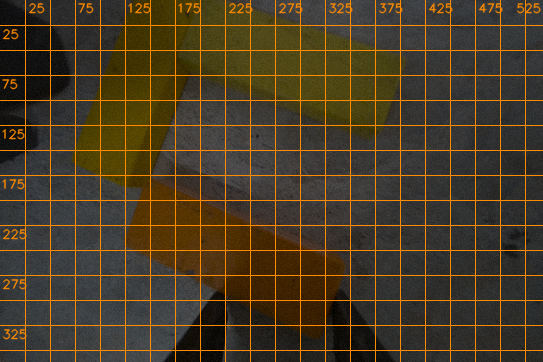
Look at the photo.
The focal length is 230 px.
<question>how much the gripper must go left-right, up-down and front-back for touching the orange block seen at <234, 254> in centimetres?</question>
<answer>Left 1.6 cm, then up 2.4 cm, then forward 0.0 cm</answer>
